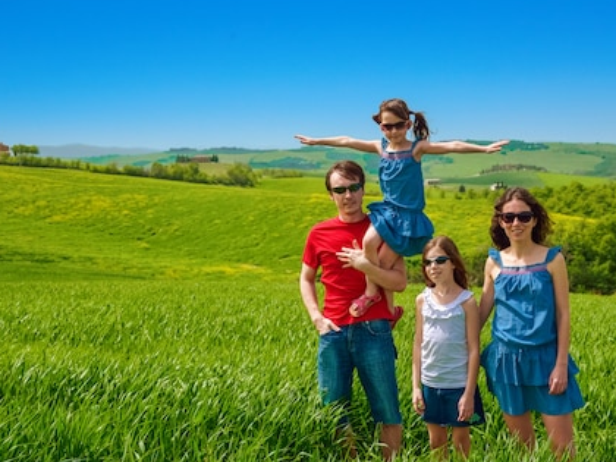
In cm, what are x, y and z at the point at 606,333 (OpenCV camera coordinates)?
(556, 191, 1193)

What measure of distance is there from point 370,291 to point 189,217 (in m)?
65.9

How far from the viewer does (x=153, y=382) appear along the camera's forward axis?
5.36m

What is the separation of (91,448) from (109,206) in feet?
229

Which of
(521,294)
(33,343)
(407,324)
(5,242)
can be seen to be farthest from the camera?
(5,242)

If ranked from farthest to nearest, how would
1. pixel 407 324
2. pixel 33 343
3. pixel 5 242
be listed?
pixel 5 242, pixel 407 324, pixel 33 343

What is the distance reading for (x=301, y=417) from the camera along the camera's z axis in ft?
15.9

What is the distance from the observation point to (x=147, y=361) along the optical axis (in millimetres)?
6217

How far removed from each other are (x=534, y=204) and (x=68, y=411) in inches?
139

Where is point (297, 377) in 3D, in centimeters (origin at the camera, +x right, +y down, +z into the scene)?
(-10, 134, 595)

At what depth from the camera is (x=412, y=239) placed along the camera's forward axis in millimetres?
4197

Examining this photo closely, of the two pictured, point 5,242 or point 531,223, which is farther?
point 5,242

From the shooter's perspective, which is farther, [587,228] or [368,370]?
[587,228]

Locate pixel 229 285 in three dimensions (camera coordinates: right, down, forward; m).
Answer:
(-3.73, 2.59, 31.01)

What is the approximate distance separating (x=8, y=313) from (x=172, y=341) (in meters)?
3.94

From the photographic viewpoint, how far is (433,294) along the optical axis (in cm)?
442

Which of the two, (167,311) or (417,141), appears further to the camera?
(167,311)

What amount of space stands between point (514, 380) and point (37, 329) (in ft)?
24.0

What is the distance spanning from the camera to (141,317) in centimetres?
1117

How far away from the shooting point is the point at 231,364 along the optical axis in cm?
656

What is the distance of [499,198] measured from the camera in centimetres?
430

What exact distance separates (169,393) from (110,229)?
201 ft

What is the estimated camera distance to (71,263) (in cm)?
4801
